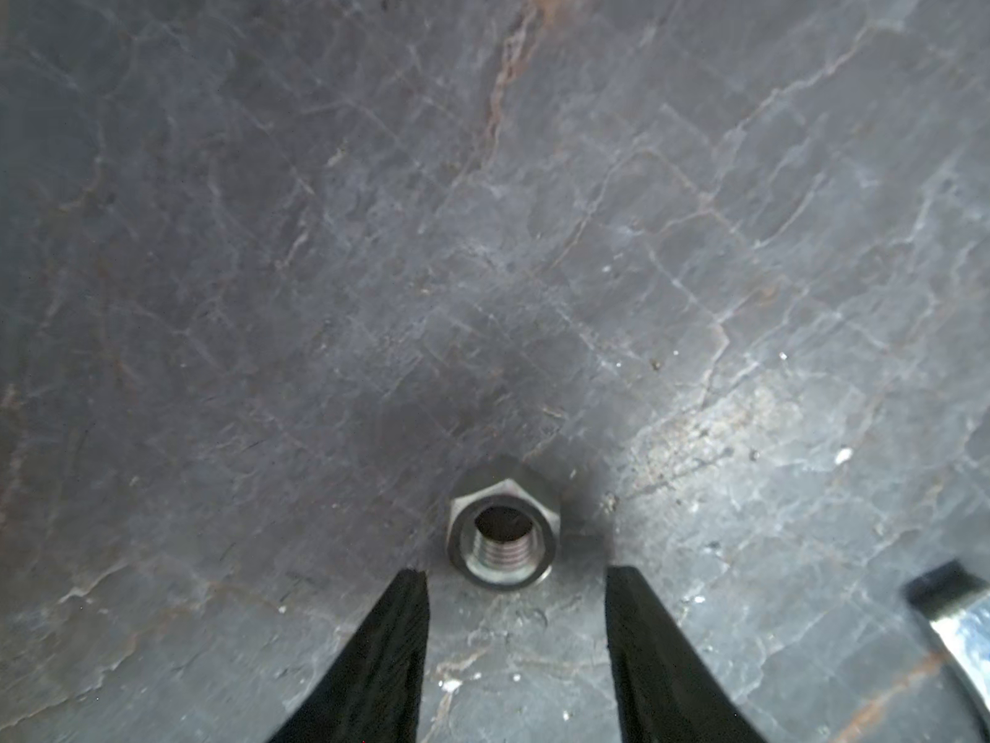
Input: Before grasping the domed silver nut, what lateral and vertical alignment move is needed, in inches?
Output: 0.0 to the left and 0.7 up
Input: Looking down the gripper's axis, how far ahead of the tips is the domed silver nut, in inches?
Output: 0.3
